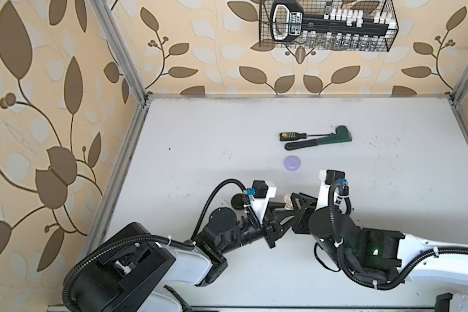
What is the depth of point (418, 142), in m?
1.097
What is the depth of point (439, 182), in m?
0.998
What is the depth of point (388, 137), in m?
1.104
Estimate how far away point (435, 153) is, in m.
1.073
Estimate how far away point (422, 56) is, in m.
1.118
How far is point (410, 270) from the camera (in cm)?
50.7
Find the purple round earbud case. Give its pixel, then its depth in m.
(292, 162), 1.040 m
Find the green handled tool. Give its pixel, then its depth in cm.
(298, 140), 109.1 cm
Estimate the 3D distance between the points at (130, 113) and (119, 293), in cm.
92.0
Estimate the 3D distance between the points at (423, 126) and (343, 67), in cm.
33.9
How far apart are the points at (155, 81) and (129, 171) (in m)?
0.364
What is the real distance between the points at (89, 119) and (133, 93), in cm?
29.7
